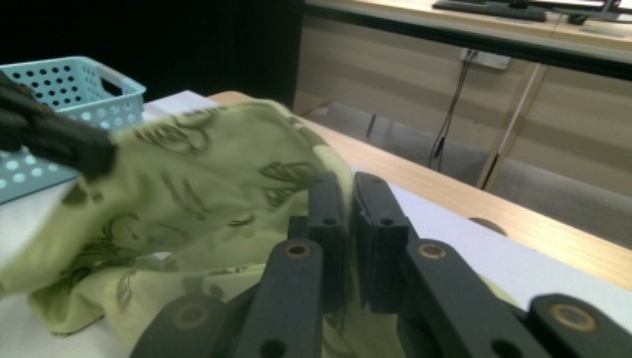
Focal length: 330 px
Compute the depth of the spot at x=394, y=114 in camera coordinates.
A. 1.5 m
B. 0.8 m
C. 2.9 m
A
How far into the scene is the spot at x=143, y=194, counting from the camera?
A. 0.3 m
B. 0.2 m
B
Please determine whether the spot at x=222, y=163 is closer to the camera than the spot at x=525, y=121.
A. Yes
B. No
A
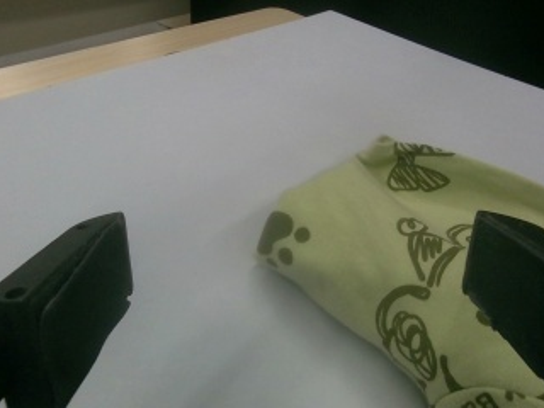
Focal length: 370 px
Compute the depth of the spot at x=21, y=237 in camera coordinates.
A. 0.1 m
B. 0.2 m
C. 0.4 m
B
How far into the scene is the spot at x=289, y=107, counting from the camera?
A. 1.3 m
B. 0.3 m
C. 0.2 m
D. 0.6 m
B
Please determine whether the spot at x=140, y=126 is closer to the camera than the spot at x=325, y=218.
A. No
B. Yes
A
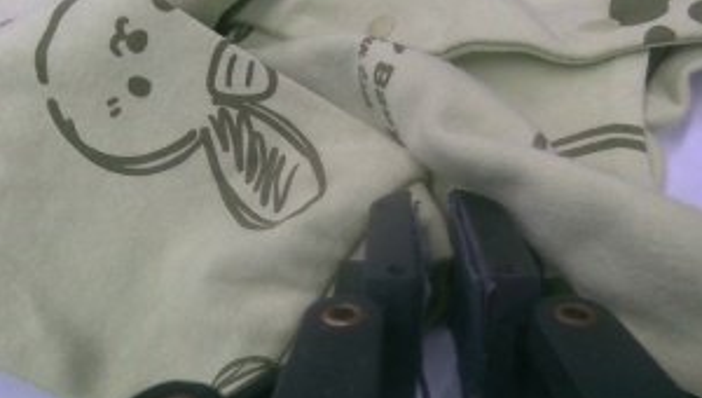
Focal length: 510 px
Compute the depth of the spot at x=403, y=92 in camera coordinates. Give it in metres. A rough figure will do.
0.1 m
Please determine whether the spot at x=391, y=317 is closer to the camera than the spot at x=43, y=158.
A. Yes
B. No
A
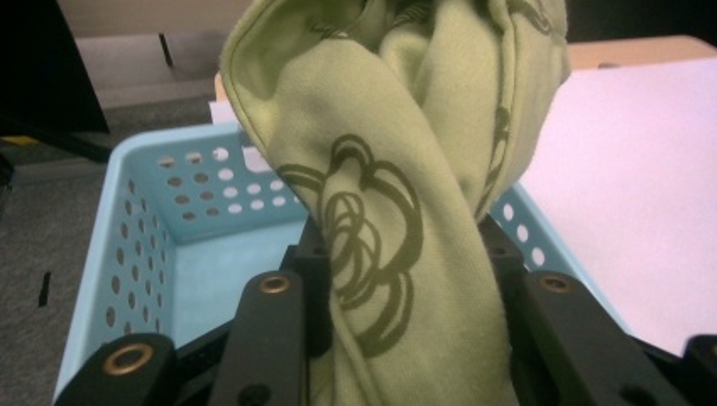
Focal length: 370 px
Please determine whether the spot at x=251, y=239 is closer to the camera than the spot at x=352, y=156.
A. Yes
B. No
B
